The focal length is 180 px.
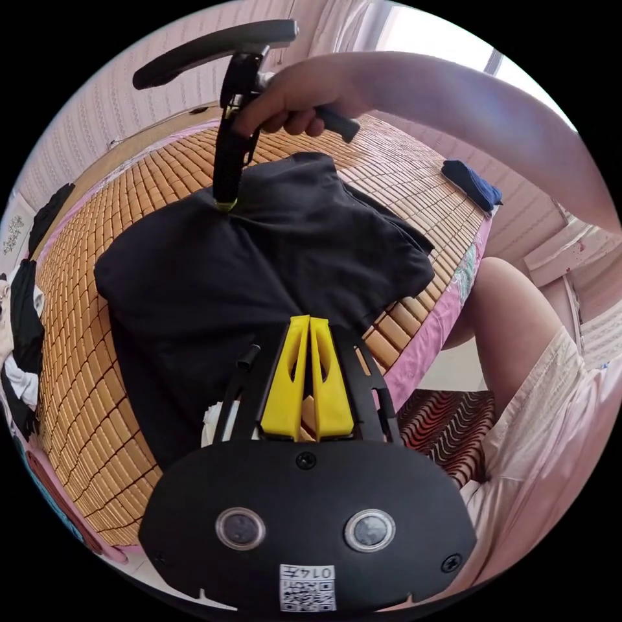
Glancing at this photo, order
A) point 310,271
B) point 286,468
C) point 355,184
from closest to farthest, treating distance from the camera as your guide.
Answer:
point 286,468 < point 310,271 < point 355,184

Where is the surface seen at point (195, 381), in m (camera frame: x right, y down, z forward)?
(-0.103, 0.057, 0.134)

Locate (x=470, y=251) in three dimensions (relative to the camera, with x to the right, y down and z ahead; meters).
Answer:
(0.348, -0.145, 0.298)

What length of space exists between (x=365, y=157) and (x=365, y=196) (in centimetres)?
23.6

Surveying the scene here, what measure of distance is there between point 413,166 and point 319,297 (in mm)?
571

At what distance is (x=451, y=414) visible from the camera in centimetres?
27.1

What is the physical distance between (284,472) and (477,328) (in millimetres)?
450

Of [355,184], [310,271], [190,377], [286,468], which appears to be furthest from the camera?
[355,184]

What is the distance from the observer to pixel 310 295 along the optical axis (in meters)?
0.187

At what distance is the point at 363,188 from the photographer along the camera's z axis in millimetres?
285

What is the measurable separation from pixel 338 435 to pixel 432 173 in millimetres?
726

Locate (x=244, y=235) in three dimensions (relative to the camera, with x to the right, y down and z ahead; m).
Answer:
(-0.078, -0.091, 0.184)

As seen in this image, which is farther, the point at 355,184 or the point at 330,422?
the point at 355,184

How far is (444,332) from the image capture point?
0.231m

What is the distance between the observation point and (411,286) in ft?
0.658

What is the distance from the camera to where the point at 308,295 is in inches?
7.34

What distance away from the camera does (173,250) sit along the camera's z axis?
161 mm

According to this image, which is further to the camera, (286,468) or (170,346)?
(170,346)

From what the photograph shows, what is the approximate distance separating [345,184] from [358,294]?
8.89 inches

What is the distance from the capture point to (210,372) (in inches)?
5.53

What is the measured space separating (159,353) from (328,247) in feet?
0.682

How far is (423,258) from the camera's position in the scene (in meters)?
0.203

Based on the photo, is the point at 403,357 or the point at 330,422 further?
the point at 403,357
